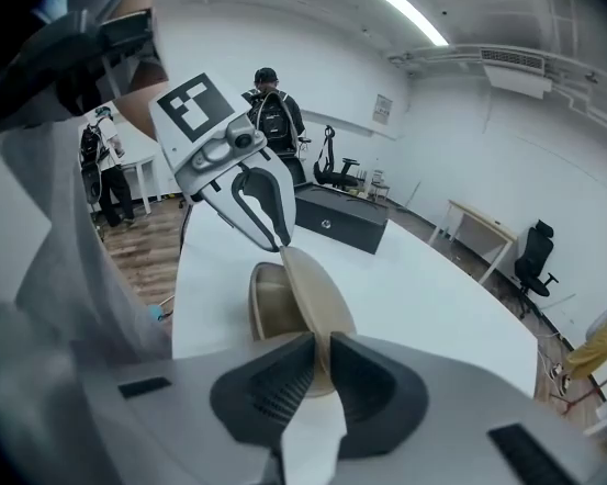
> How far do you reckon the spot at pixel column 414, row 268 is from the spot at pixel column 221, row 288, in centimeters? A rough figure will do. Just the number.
40
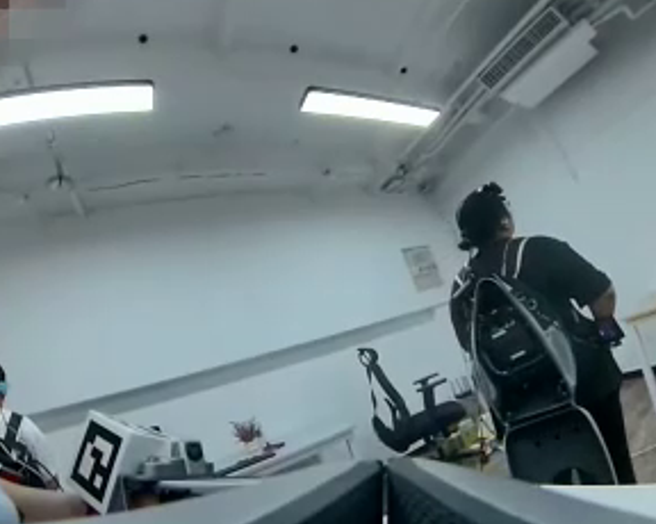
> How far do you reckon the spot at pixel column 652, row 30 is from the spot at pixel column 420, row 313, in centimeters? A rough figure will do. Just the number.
382
